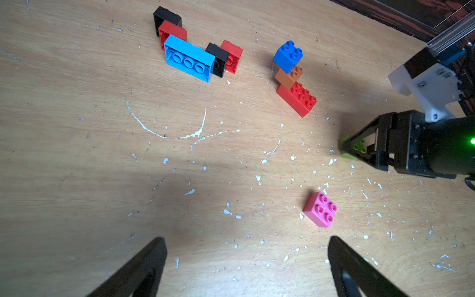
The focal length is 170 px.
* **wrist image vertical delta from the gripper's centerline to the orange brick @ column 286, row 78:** 0.063 m up
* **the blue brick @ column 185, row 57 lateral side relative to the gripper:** left
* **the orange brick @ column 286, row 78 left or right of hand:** right
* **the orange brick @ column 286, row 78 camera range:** 0.263 m
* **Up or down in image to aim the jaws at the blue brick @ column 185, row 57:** up
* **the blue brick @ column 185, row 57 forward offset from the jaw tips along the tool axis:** 0.200 m
